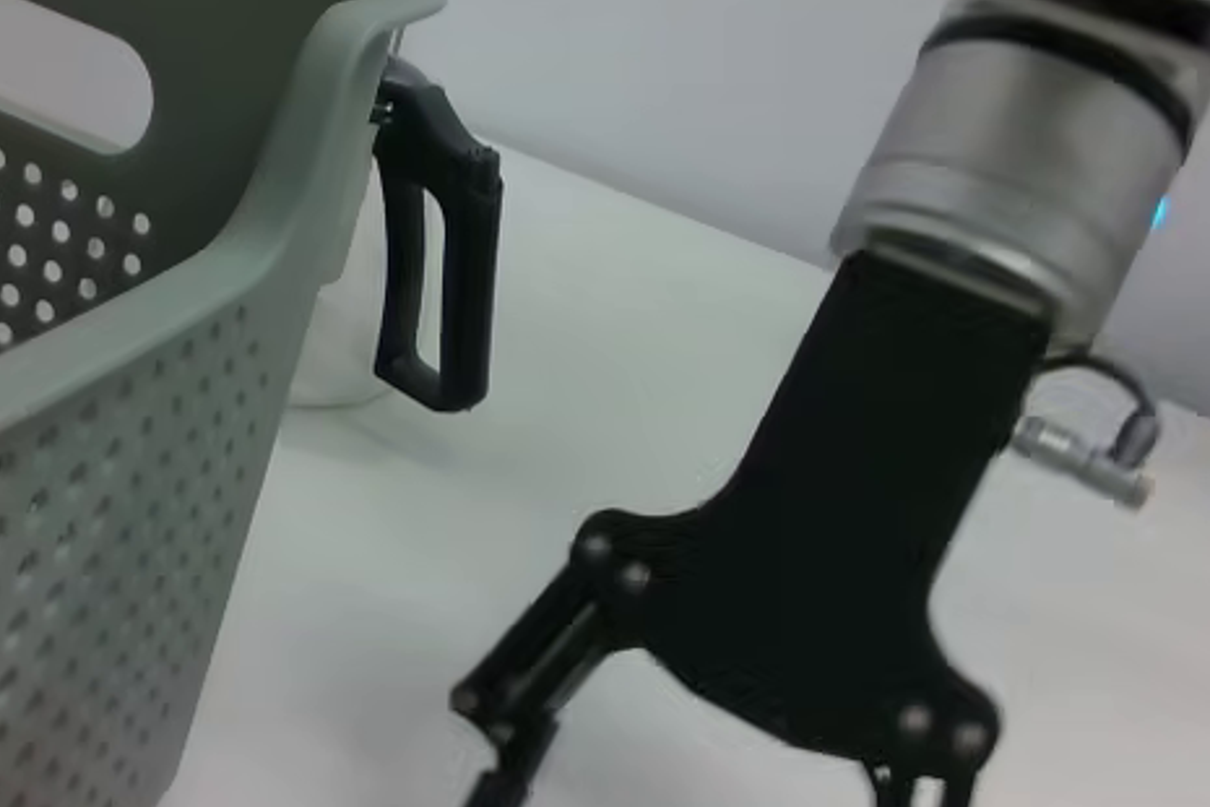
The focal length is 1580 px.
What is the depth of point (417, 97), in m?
0.514
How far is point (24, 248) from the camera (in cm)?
36.7
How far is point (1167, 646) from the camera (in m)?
0.572
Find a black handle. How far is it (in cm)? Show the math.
Location: (428, 152)
Opposite edges: (438, 87), (438, 410)
Apparent size = 410 - 87 = 323 px
Actual size: about 10.8 cm
Distance from the camera = focal length * actual size / apparent size = 1580 * 10.8 / 323 = 52.8 cm
